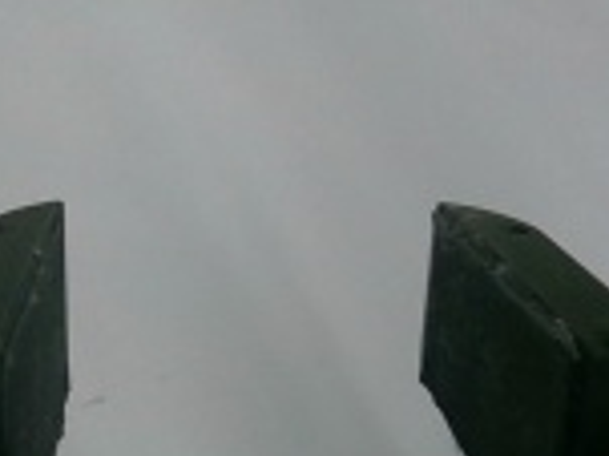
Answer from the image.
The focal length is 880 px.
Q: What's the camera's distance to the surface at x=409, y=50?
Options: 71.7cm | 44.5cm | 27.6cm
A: 27.6cm
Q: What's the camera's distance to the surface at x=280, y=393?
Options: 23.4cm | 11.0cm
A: 23.4cm
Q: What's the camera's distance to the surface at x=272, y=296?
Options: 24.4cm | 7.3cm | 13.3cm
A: 24.4cm
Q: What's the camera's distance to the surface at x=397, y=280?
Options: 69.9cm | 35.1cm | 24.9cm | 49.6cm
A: 24.9cm
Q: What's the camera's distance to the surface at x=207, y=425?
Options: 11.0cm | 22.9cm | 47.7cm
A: 22.9cm
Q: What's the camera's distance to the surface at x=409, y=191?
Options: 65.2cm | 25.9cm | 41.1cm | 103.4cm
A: 25.9cm
